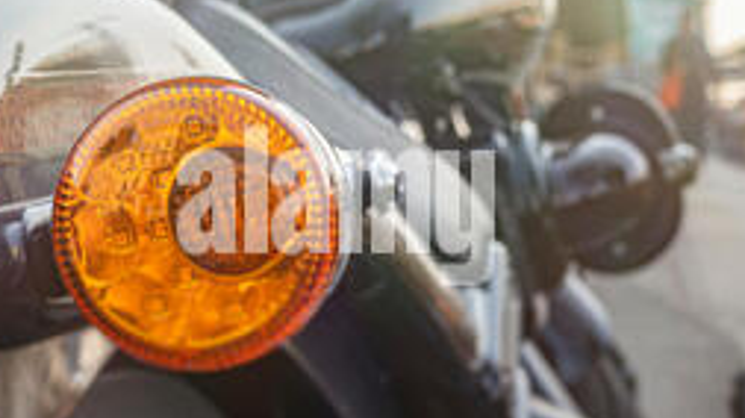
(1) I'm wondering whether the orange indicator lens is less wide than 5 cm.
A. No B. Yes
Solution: A
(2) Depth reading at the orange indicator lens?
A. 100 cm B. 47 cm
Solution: B
